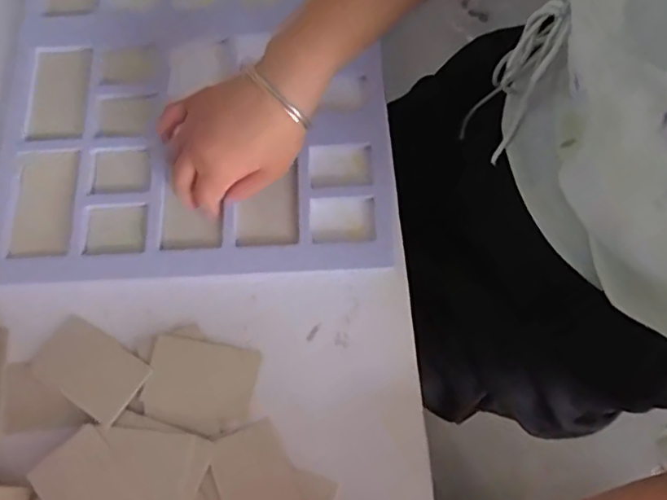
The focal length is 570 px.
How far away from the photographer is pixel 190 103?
1.393ft

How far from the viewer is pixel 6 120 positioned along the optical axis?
533 millimetres

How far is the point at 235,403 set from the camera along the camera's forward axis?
0.45 metres

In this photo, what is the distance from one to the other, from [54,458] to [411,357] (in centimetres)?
28.0

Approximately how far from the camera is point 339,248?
48.0 centimetres

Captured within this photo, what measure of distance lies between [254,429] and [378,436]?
0.10 m

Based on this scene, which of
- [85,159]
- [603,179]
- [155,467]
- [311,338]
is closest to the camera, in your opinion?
[603,179]

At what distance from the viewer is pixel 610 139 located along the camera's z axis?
0.32 metres

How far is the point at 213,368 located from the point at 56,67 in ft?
1.08

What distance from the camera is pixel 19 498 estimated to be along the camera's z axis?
416 mm

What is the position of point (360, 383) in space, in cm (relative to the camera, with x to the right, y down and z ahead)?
(2.2, 10.9, 46.0)

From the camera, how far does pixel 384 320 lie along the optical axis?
0.47 metres

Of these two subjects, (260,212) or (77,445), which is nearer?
(77,445)

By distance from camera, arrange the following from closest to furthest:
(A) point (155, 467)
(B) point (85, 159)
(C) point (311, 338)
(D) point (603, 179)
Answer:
(D) point (603, 179) → (A) point (155, 467) → (C) point (311, 338) → (B) point (85, 159)

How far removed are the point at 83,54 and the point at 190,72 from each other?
4.27 inches

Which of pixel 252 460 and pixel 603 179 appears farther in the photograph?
pixel 252 460

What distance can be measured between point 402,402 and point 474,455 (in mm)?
829

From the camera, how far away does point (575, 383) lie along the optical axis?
0.49m

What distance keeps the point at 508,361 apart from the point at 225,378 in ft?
0.81

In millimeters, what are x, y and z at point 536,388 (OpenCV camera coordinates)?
(179, 122, 496)

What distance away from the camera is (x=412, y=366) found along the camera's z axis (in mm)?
459

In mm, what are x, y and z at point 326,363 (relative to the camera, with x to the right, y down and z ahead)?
(-5, 93, 464)

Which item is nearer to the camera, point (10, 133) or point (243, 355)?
point (243, 355)
